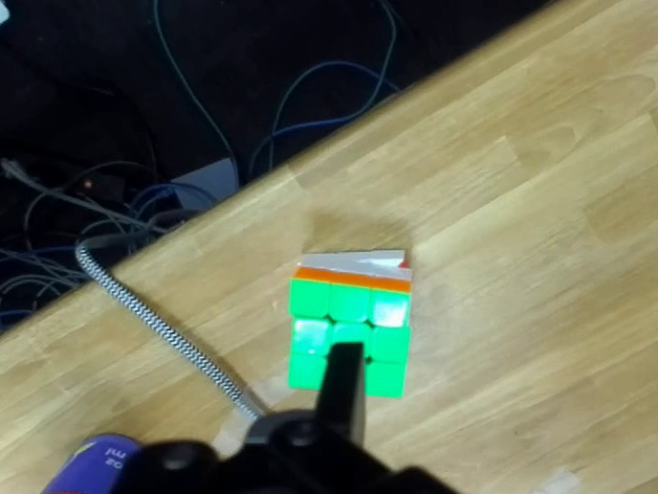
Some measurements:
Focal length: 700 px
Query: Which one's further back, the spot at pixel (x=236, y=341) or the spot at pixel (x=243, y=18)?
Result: spot at pixel (x=243, y=18)
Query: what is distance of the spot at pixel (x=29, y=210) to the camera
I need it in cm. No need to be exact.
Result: 116
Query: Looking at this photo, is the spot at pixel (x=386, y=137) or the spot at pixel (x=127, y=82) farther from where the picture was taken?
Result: spot at pixel (x=127, y=82)
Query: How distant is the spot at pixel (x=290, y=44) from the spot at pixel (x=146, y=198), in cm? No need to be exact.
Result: 33
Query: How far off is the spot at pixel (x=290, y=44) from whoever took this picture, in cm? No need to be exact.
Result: 107
